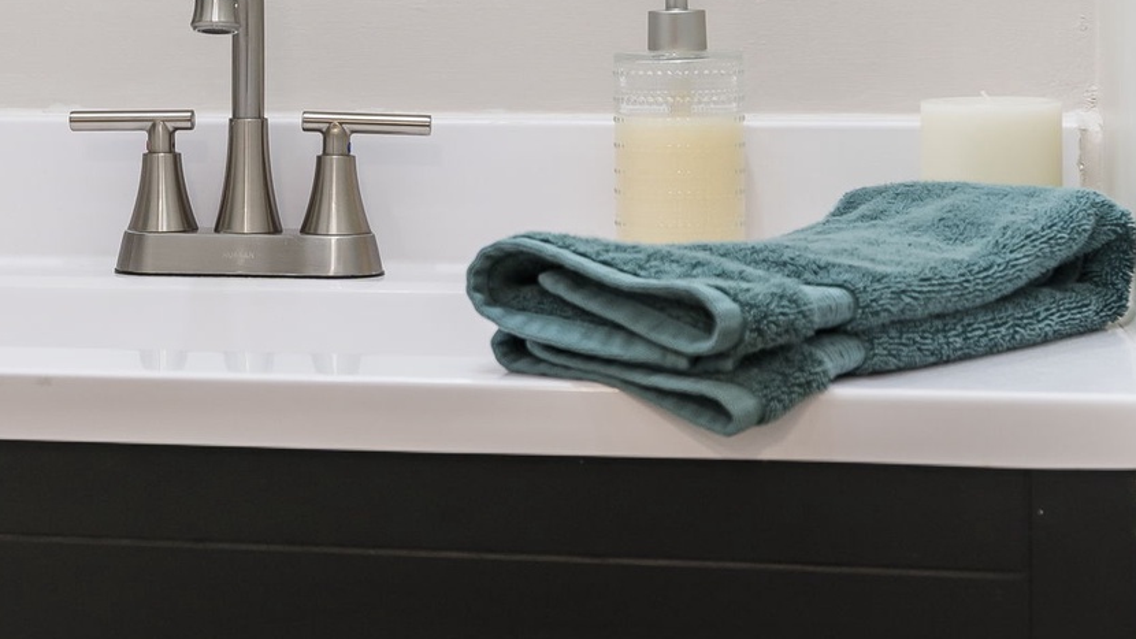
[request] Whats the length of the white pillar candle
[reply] 0.07 metres
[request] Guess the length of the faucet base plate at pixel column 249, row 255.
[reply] 0.15 metres
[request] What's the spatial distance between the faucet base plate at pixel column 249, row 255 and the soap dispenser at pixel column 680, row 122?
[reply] 0.24 metres
